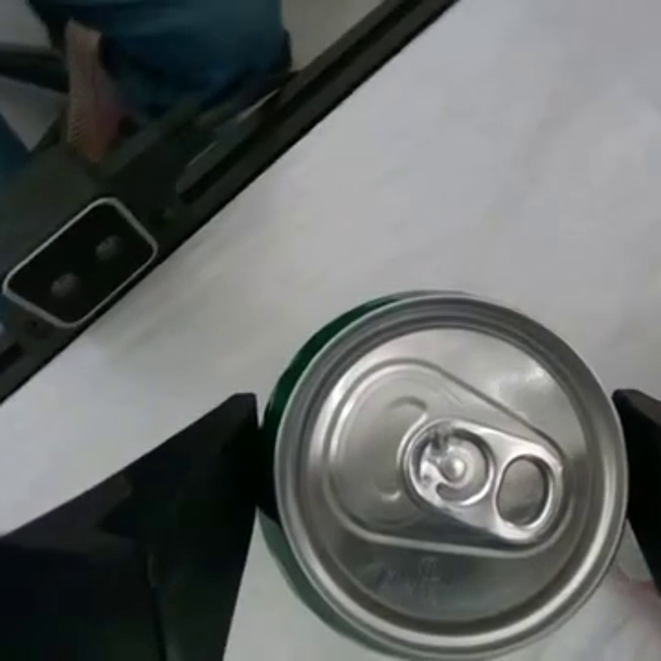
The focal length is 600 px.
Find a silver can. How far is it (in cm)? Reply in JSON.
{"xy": [441, 419], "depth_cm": 8.3}
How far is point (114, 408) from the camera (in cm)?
20.6
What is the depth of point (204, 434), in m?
0.09
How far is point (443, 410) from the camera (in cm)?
8.4
